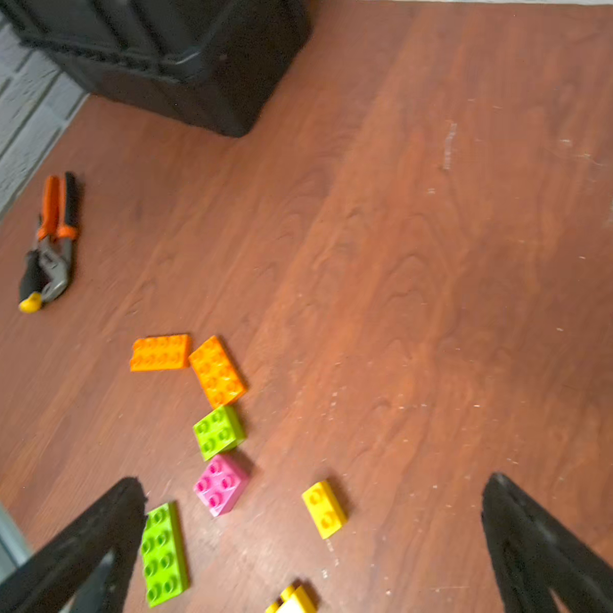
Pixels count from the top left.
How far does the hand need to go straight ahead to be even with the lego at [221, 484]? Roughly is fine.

about 13 centimeters

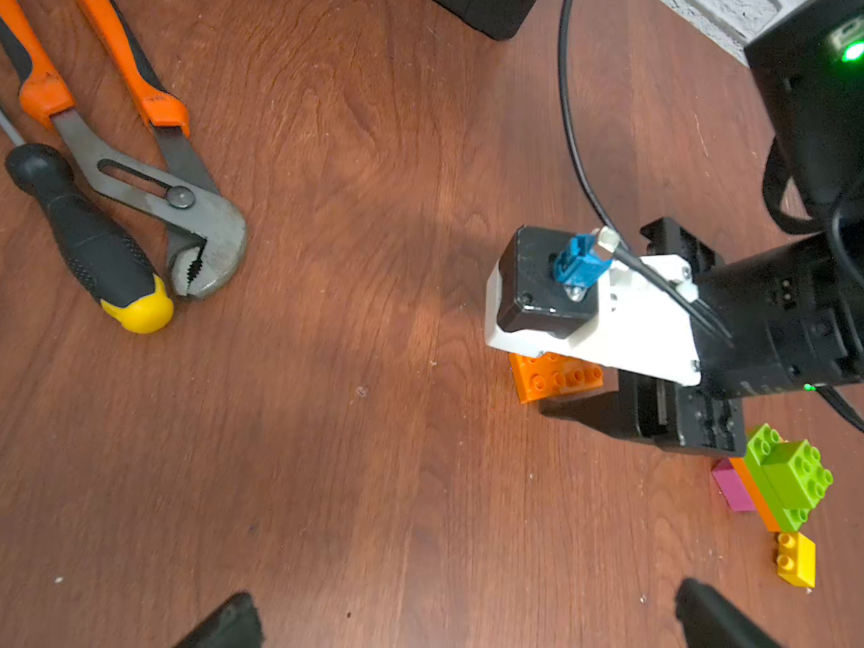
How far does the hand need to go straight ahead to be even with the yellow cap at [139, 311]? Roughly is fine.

about 11 centimeters

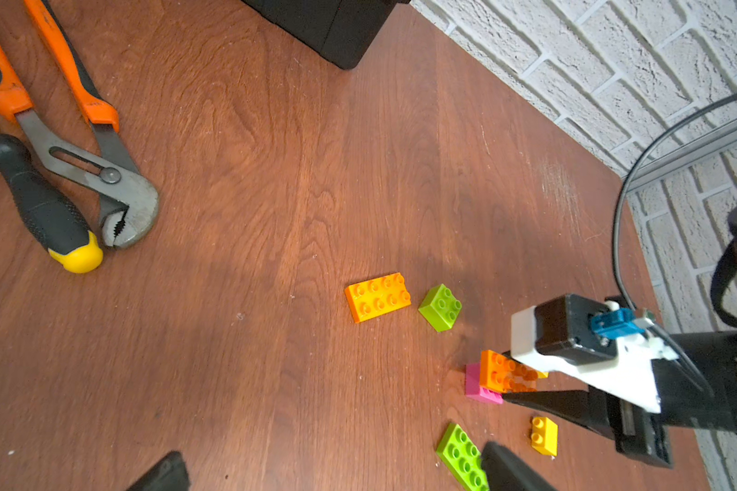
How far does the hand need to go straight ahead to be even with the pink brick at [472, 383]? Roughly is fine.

about 17 centimeters

